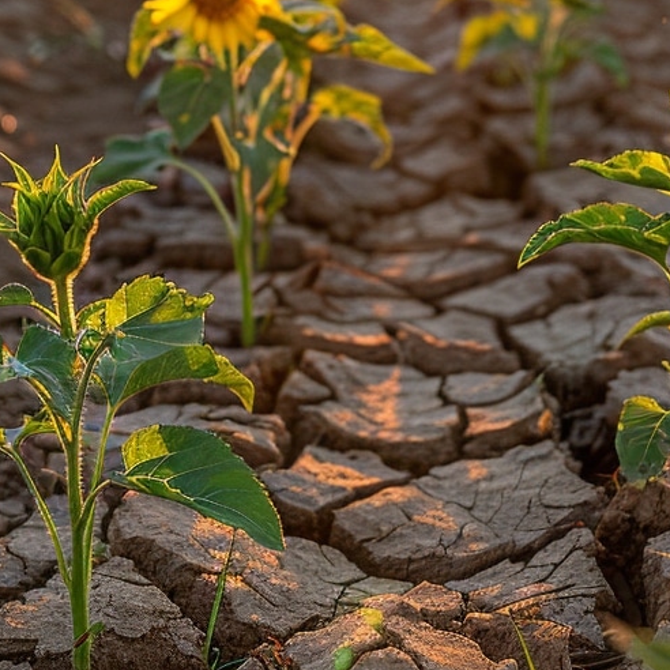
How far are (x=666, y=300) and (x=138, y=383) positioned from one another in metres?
2.02

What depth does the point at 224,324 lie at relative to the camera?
324 cm

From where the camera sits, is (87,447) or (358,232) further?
(358,232)

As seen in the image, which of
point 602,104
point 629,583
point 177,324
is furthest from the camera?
point 602,104

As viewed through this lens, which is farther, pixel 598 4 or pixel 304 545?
pixel 598 4

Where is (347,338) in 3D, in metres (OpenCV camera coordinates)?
(0.04, 0.01, 3.21)

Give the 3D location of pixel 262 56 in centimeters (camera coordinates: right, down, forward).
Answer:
(-20, -78, 311)

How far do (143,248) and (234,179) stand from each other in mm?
800

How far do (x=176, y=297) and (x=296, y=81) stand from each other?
1.54m

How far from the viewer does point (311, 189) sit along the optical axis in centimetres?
408

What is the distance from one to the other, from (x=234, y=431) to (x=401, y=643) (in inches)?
33.3

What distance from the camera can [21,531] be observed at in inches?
96.7

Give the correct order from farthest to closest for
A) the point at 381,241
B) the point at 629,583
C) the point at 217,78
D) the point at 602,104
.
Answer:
the point at 602,104, the point at 381,241, the point at 217,78, the point at 629,583

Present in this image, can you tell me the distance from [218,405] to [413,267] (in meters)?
1.06

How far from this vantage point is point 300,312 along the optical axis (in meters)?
3.31

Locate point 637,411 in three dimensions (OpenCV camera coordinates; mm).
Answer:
(616, 156, 2270)

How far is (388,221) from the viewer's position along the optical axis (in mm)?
4059

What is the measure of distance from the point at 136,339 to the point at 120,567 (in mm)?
673

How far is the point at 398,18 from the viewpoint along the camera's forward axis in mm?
6389

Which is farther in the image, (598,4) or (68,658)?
(598,4)

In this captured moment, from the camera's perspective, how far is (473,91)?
501 cm

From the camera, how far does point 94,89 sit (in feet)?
17.8

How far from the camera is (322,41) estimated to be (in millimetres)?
2829
